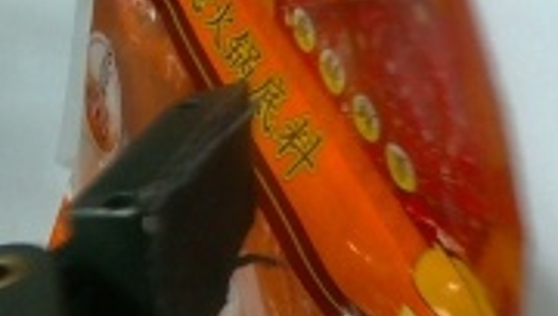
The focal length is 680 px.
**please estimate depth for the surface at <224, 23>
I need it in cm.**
15.4 centimeters

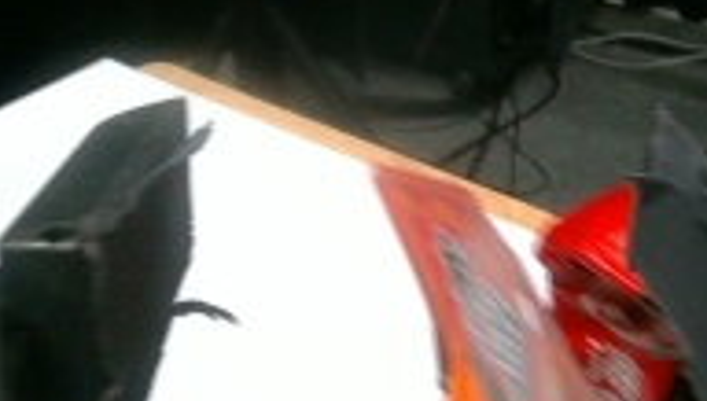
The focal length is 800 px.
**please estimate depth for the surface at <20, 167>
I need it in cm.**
63.9 centimeters

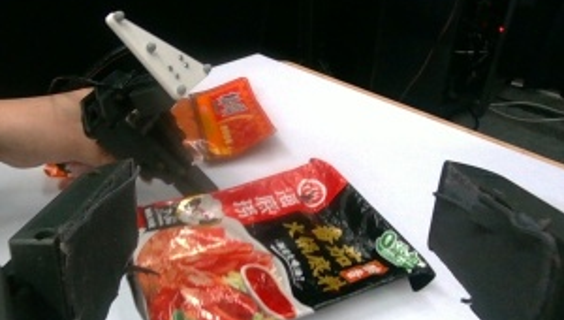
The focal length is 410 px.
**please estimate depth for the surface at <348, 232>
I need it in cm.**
33.2 centimeters

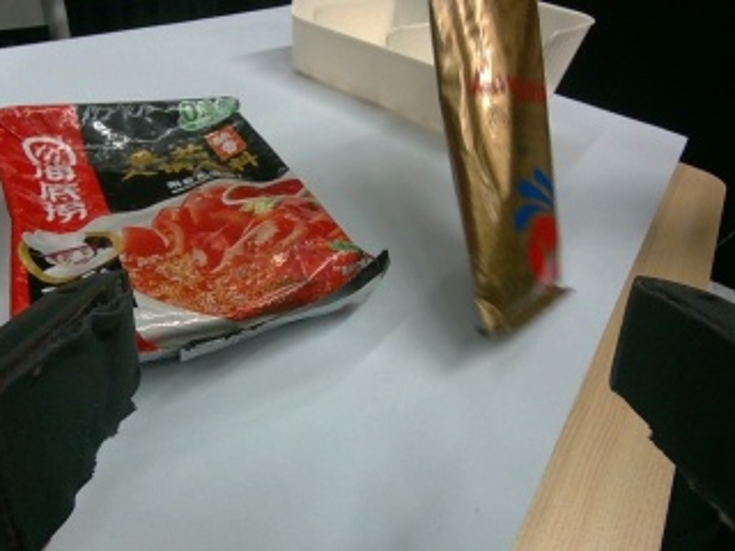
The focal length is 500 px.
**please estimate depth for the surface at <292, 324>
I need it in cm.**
22.2 centimeters

